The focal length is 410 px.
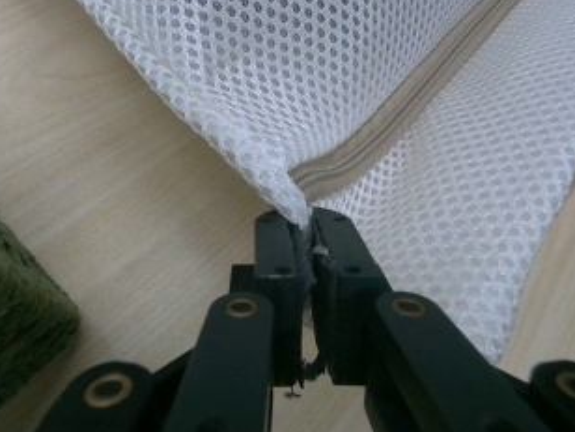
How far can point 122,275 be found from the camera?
141 mm

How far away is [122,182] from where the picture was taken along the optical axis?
0.156 meters

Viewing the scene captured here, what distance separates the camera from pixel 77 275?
139 millimetres

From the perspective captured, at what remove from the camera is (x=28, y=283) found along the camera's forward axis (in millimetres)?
93

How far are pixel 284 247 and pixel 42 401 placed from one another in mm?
98

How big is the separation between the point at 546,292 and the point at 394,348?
13.6 centimetres

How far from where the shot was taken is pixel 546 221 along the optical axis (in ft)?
0.409

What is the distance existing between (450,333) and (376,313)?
12mm

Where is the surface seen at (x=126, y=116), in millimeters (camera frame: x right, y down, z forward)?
(-69, -42, 168)

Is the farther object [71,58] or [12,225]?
[71,58]

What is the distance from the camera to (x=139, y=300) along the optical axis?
139 millimetres

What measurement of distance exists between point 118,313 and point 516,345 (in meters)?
0.145

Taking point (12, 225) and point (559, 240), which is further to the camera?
point (559, 240)

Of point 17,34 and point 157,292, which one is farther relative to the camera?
point 17,34

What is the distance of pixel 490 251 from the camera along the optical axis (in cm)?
11.9

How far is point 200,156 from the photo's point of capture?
0.167 metres

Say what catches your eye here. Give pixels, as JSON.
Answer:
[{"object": "beige zipper", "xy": [404, 111]}]

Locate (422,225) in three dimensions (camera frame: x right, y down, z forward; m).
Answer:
(0.046, 0.003, 0.142)
